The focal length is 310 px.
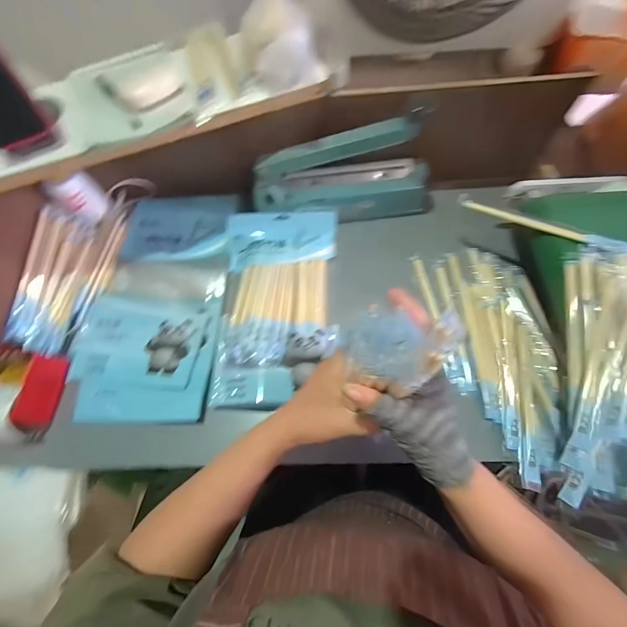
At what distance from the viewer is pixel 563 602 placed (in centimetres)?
23.2

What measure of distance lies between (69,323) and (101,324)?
5.0 centimetres

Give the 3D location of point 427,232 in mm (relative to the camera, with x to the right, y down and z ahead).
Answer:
(205, -146, 556)

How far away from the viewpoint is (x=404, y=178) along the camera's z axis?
1.737ft

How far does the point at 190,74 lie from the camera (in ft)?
1.485

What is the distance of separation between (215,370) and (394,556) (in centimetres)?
31.4

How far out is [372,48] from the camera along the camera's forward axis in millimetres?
501

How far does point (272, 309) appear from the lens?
1.549ft

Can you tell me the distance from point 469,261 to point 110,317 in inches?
23.88

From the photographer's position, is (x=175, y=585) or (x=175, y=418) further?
(x=175, y=418)

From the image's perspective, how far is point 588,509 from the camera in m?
0.848

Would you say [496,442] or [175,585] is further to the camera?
[496,442]

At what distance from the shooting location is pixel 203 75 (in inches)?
17.75

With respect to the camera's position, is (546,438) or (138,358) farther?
(138,358)

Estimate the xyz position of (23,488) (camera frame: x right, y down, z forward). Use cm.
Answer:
(-54.8, 33.1, 59.4)

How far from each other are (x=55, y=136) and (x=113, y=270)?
0.711 ft

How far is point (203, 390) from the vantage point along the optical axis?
17.67 inches

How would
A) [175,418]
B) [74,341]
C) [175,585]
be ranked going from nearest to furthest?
[175,585] → [175,418] → [74,341]

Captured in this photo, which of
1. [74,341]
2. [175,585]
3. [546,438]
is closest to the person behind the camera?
[175,585]

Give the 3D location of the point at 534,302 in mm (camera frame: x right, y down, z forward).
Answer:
(334, -17, 465)

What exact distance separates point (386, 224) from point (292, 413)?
40.0cm

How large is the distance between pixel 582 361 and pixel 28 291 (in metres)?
0.806

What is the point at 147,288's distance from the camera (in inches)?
21.43
